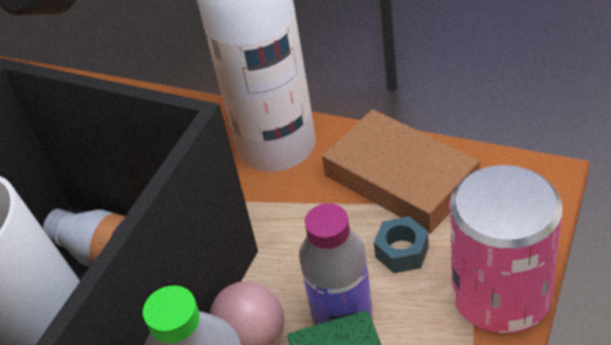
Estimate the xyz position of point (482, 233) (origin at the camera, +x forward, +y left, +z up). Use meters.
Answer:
(0.595, -0.117, -0.040)

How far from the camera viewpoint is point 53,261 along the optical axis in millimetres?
579

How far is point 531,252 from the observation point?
1.956 ft

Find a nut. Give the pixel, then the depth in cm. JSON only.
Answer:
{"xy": [401, 255], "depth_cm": 70.3}

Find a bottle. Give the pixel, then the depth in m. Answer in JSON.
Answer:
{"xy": [333, 265], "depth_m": 0.616}

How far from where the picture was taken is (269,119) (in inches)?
30.06

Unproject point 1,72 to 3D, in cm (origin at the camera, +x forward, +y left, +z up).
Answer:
(68.6, 23.9, 7.9)

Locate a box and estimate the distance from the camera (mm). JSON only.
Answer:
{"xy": [399, 168], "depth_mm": 756}

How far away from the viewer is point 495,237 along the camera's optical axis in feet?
1.942

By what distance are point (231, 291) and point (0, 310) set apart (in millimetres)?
174

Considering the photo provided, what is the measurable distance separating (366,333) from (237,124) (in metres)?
0.236

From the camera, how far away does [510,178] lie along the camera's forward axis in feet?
2.049

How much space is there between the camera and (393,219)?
0.728 meters

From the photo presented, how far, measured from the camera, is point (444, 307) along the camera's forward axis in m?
0.690

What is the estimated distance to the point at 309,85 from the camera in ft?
7.420

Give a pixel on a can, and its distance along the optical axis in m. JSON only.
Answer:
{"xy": [504, 248], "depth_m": 0.591}
